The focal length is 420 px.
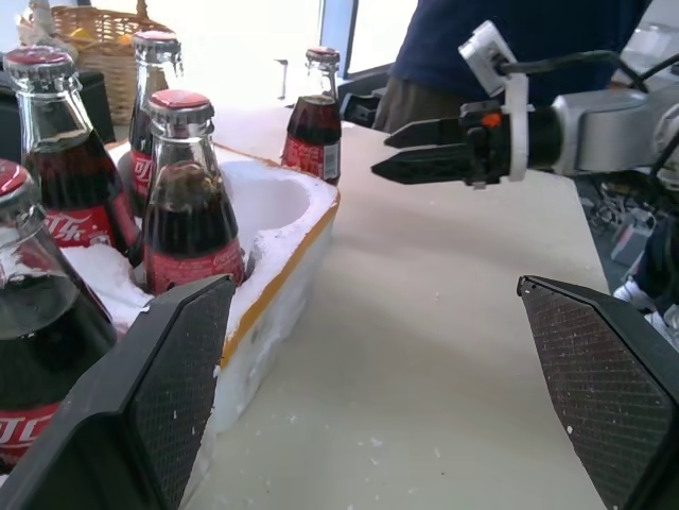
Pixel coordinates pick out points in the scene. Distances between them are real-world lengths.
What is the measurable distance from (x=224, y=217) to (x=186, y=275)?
3.5 centimetres

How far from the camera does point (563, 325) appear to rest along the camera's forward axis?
0.083 metres

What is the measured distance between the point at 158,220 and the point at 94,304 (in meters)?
0.062

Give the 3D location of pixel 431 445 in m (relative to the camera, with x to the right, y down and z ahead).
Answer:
(0.058, 0.119, 0.263)

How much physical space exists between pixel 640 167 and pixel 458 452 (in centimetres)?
24.9

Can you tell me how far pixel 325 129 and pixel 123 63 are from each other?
0.359 meters

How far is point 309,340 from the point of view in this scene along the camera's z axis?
0.317 metres

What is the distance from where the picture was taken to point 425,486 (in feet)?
0.796

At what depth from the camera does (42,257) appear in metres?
0.129

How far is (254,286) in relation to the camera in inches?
8.60

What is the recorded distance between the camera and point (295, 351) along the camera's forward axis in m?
0.307

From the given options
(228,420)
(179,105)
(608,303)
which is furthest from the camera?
(228,420)

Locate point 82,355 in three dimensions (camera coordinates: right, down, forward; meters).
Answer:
(-0.089, 0.034, 0.143)

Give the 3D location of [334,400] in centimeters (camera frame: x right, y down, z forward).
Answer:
(-0.3, 9.5, 27.9)

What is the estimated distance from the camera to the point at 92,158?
0.742 ft

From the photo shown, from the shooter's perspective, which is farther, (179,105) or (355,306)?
(355,306)

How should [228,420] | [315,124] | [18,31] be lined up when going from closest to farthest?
[228,420]
[315,124]
[18,31]

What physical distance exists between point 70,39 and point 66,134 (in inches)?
16.24

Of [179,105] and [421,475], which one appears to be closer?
[179,105]

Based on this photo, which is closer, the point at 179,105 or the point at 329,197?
the point at 179,105

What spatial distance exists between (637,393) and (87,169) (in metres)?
0.252

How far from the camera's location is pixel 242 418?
0.261 metres

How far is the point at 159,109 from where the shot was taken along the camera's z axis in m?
0.178
